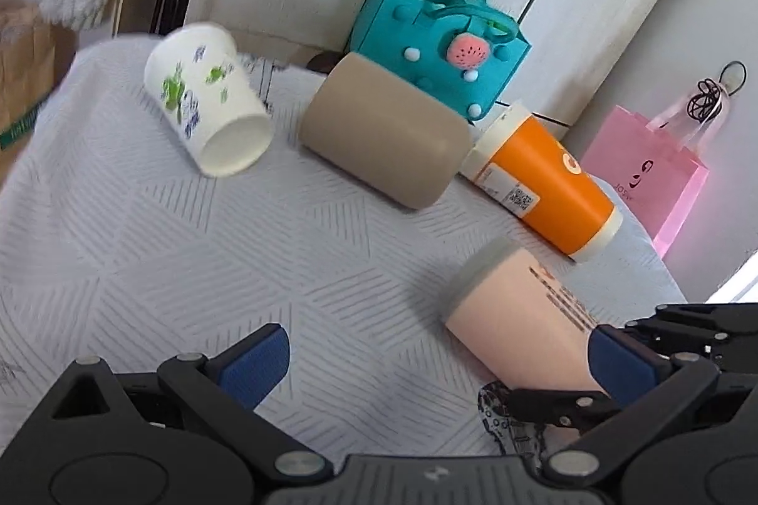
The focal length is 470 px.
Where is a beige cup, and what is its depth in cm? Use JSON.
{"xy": [370, 122], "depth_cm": 29.3}
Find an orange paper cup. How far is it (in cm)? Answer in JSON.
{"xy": [516, 161], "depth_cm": 36.4}
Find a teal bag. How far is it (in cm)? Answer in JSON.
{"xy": [440, 37], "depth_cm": 76.3}
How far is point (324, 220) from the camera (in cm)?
28.9
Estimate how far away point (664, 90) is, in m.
1.045
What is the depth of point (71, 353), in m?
0.149
